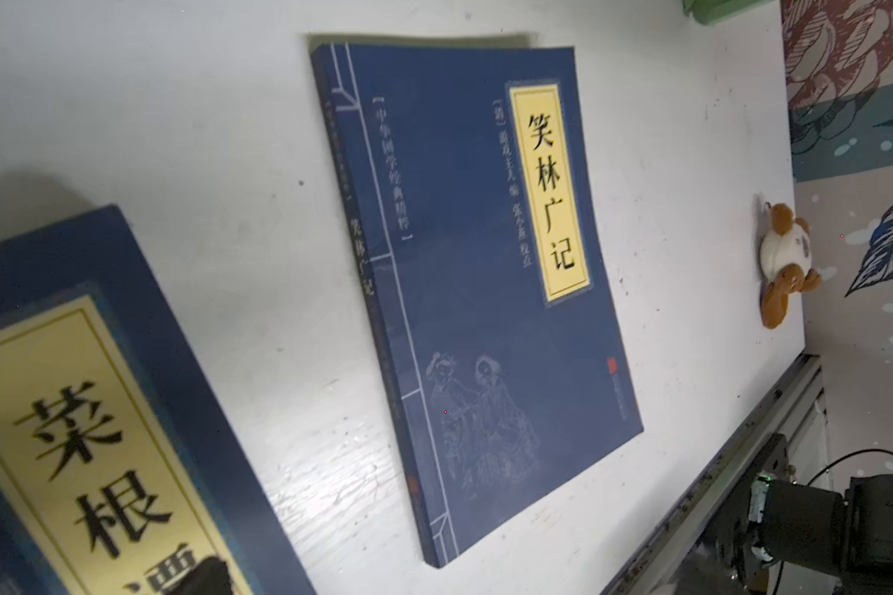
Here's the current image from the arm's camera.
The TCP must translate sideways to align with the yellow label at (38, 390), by 3.5in left.
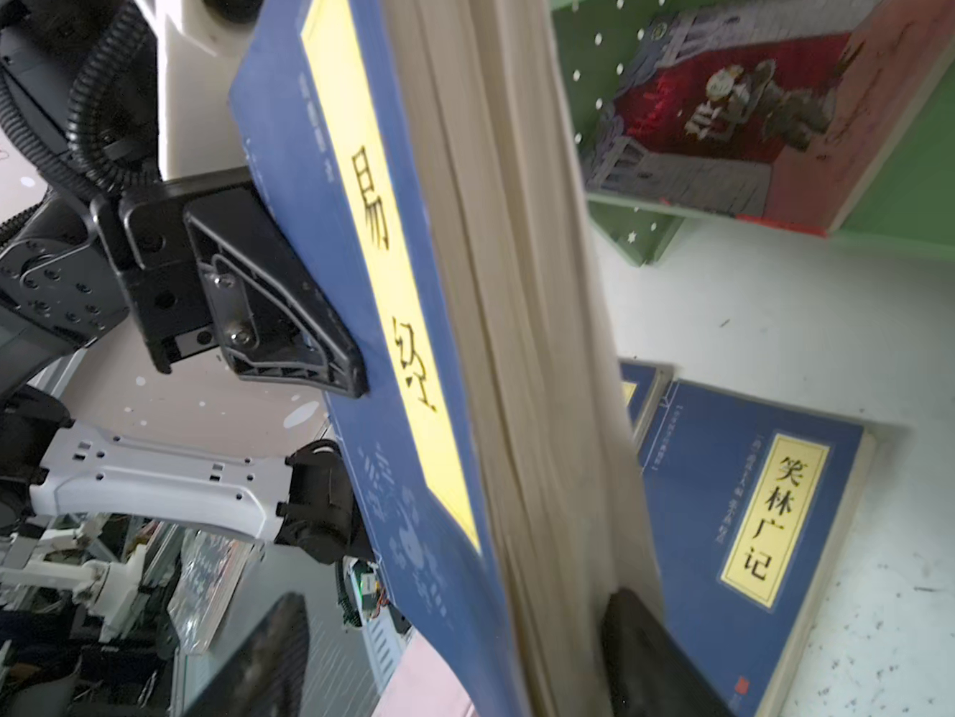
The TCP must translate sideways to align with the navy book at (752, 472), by 7.5in right.
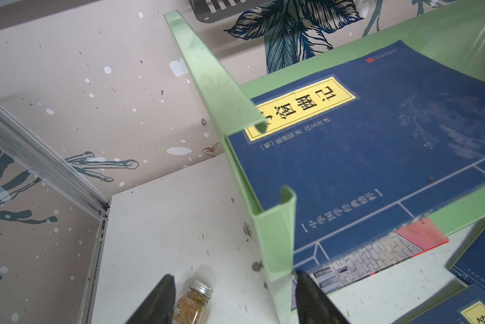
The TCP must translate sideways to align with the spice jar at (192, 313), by 2.5in left.
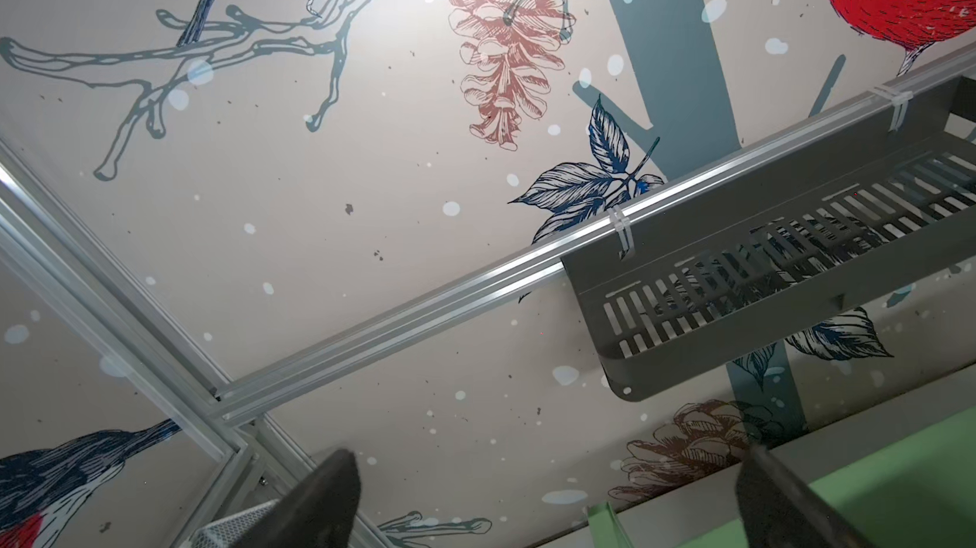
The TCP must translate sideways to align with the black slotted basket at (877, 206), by 12.2in right.
